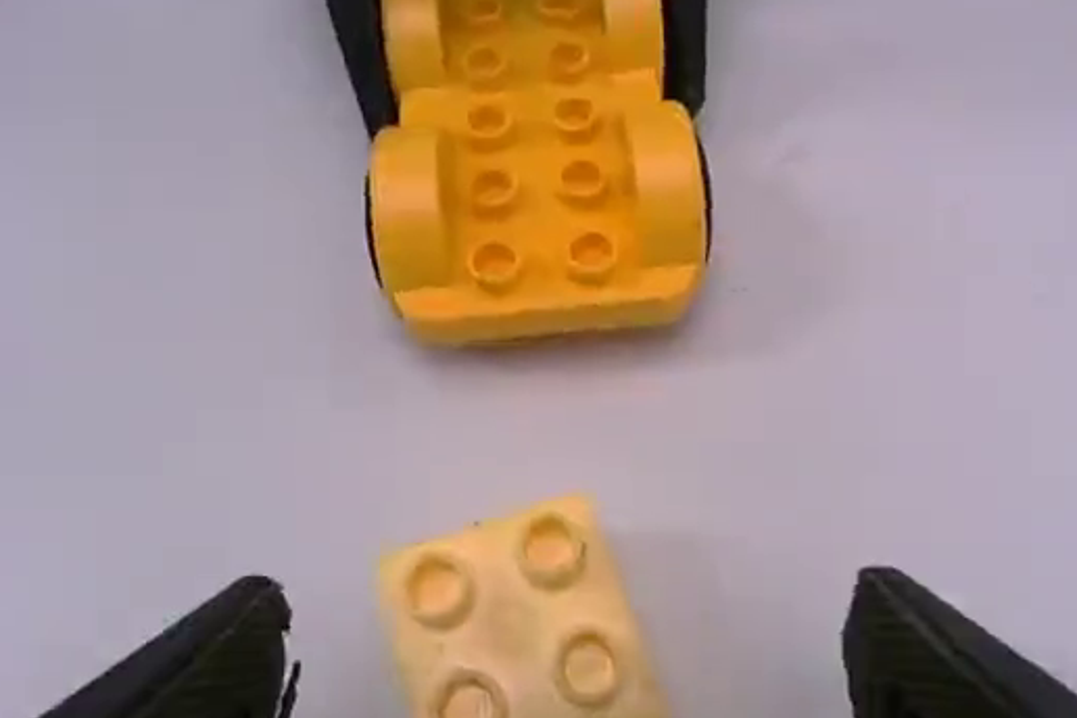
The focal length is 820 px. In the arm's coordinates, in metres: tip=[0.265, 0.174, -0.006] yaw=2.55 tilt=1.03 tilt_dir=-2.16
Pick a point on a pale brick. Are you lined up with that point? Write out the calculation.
Pale brick: pixel (533, 683)
Where the gripper would land if it went straight down: (573, 645)
Offset right in the picture: about -0.005 m
Offset up in the picture: about -0.005 m
Picture right, in the arm's axes = (cos(yaw), sin(yaw)) = (cos(2.55), sin(2.55)) = (-0.830, 0.558)
Picture up, in the arm's axes = (-sin(yaw), cos(yaw)) = (-0.558, -0.830)
Move = offset right * picture right + offset up * picture up = -0.005 * (-0.830, 0.558) + (-0.005) * (-0.558, -0.830) = (0.007, 0.001) m
New position = tip + move = (0.265, 0.174) + (0.007, 0.001) = (0.272, 0.175) m
Distance to move = sqrt(0.007^2 + 0.001^2) = 0.007 m
Lined up (within 0.02 m)? 0.007 < 0.02, so yes
